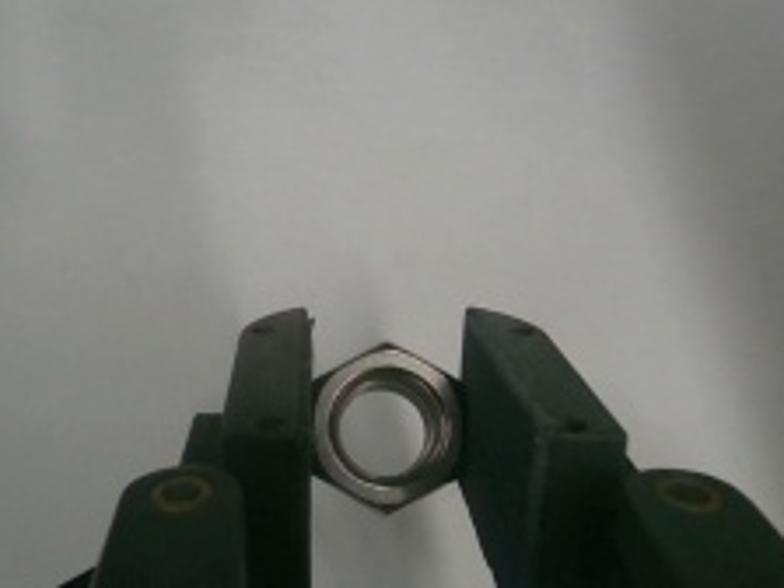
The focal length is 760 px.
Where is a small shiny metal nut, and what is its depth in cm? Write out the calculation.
Location: (386, 369)
Endpoints: (355, 362), (421, 494)
Size in pixels = sqrt((421 - 355)^2 + (494 - 362)^2) = 148 px
Physical size: about 1.8 cm
Distance from the camera = focal length * physical size / size in pixels = 760 * 1.8 / 148 = 9.2 cm
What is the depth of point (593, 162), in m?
0.153
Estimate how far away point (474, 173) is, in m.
0.153
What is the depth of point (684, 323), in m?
0.145
